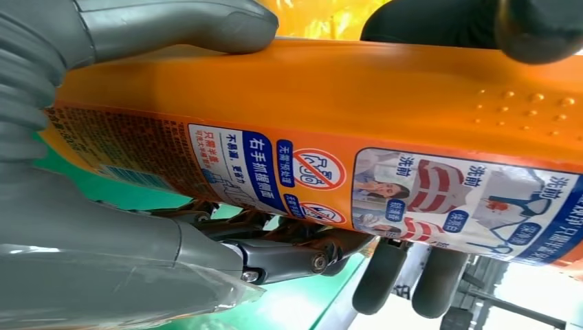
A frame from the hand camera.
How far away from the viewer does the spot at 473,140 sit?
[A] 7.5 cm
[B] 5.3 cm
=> A
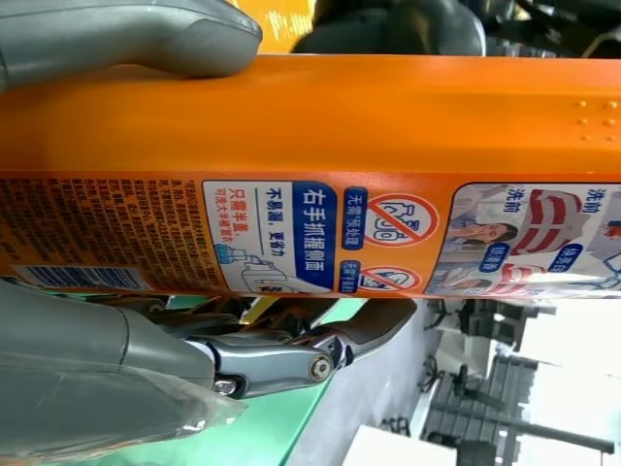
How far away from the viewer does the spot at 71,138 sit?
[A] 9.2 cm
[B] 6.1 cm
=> A
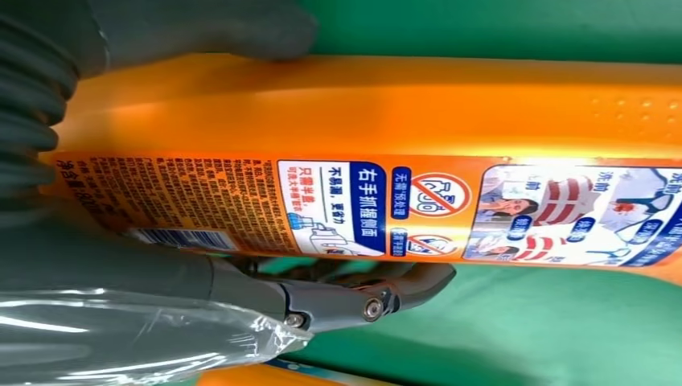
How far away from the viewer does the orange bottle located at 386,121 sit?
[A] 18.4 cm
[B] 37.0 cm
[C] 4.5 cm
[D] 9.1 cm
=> D
